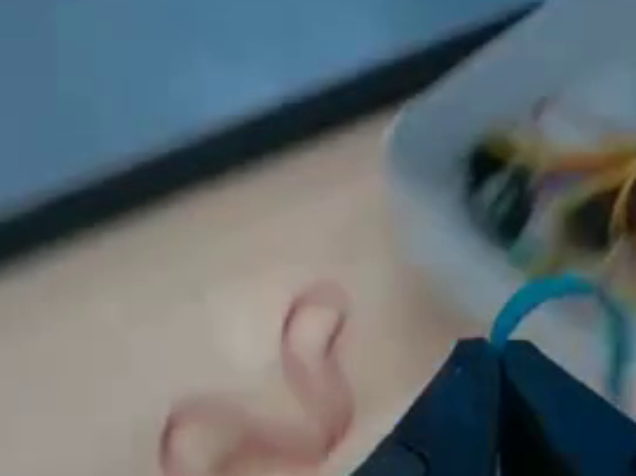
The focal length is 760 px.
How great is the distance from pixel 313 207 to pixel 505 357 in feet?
0.95

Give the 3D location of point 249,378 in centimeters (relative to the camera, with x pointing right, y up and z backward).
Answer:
(-2.9, -6.3, -34.3)

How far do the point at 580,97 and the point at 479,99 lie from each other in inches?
3.63

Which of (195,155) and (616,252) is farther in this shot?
(195,155)

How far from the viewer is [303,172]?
39.5 centimetres

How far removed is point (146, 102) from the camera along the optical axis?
4.200 feet

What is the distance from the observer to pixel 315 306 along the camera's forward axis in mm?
359

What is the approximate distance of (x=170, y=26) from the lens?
1.36 metres

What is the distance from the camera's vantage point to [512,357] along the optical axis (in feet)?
0.32

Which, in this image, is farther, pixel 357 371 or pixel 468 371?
pixel 357 371

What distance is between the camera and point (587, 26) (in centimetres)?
37.8

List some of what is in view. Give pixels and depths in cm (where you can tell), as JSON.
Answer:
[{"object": "bin", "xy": [630, 167], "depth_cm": 36.6}, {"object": "teal rubber band", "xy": [555, 303]}, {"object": "pink band", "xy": [322, 432]}]

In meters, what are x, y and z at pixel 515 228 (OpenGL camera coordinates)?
(0.097, 0.005, -0.366)

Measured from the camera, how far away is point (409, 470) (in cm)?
6.7

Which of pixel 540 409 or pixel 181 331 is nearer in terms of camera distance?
pixel 540 409

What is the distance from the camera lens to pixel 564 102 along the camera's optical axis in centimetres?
40.5

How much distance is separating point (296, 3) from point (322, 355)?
113.9cm

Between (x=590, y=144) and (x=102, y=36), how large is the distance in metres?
1.13
